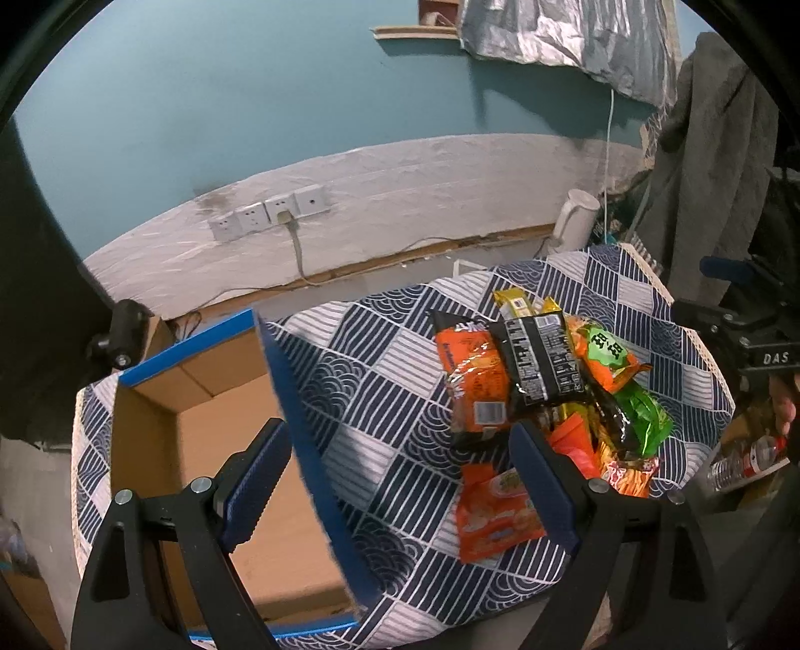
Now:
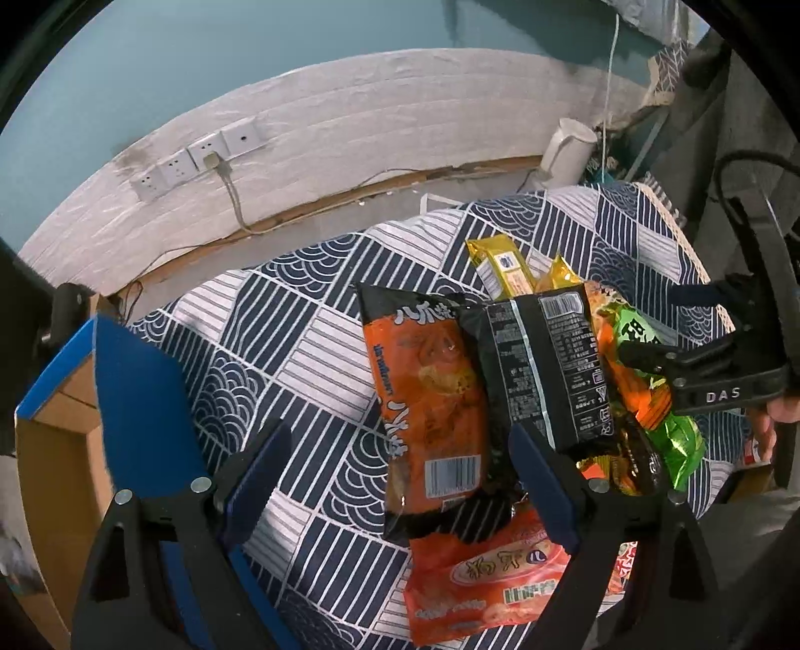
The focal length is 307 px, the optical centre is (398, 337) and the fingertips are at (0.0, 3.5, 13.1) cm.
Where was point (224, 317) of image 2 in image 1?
[331, 330]
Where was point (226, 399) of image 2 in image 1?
[333, 383]
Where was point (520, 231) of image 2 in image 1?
[528, 285]
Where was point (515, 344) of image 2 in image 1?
[521, 340]
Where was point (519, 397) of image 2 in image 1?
[524, 366]
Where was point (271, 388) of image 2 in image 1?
[370, 374]
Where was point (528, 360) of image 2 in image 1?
[529, 348]
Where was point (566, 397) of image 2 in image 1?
[551, 367]
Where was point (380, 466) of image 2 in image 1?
[441, 424]
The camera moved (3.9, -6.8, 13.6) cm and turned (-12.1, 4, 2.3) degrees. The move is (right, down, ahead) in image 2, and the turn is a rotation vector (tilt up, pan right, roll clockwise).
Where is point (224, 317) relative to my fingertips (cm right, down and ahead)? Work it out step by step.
Same point in image 1: (331, 330)
Lens distortion: too large to triangulate
Depth ≈ 24.2 cm
Right of the camera ≈ -15.4 cm
Down from the camera ≈ -1.8 cm
From the fingertips = (right, down, depth) − fingertips = (-15.4, -1.8, 24.2) − (0.0, 3.5, 13.1) = (-15.4, -5.3, 11.1) cm
Between the fingers? no
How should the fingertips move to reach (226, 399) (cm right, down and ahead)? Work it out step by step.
Same point in image 1: (333, 383)
Lens distortion: too large to triangulate
Depth ≈ 21.9 cm
Right of the camera ≈ -14.0 cm
Down from the camera ≈ 5.1 cm
From the fingertips = (right, down, depth) − fingertips = (-14.0, 5.1, 21.9) − (0.0, 3.5, 13.1) = (-14.0, 1.6, 8.8) cm
Between the fingers? no
